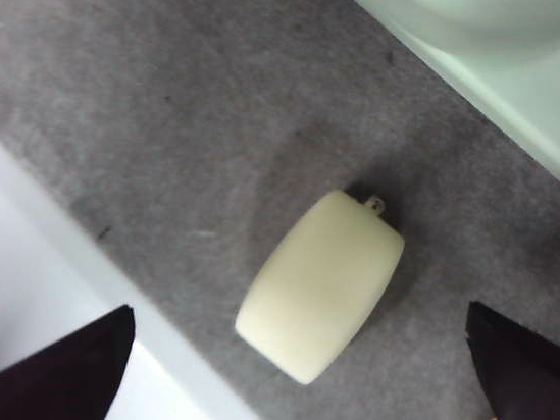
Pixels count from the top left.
Between the surface at (x=56, y=191) and the surface at (x=392, y=159), the more distant from the lens is the surface at (x=56, y=191).
In camera coordinates, the surface at (x=352, y=292) has a depth of 0.138 m.
Between the surface at (x=298, y=136) and the surface at (x=27, y=181), the greater distance from the camera belongs to the surface at (x=27, y=181).
Between the surface at (x=56, y=191) and the surface at (x=144, y=402), the distance is 0.105 m.
The real-world distance between the surface at (x=27, y=181) and the surface at (x=298, y=136) is approximately 0.136 m.
